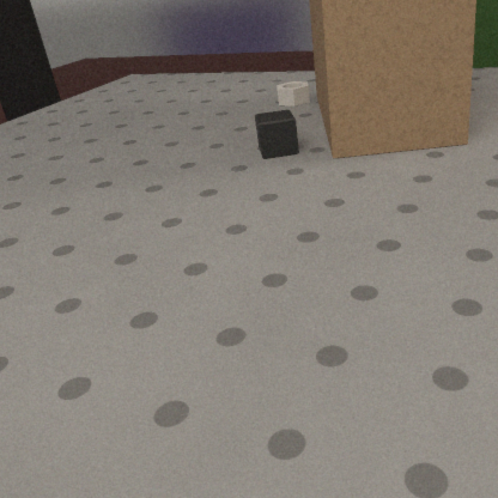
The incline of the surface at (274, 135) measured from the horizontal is 90 degrees.
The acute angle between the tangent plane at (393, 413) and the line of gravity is 90 degrees.
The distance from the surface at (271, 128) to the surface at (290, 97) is 123 millimetres.
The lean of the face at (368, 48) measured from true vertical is 0 degrees.
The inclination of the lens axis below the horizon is 28 degrees.
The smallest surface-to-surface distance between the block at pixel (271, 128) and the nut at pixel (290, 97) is 95 millimetres.
